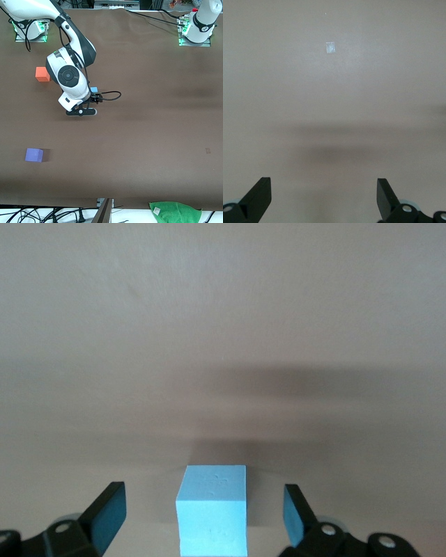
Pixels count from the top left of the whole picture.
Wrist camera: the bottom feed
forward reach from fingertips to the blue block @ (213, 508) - 2.1 inches
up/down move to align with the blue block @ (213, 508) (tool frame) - down 1.8 inches
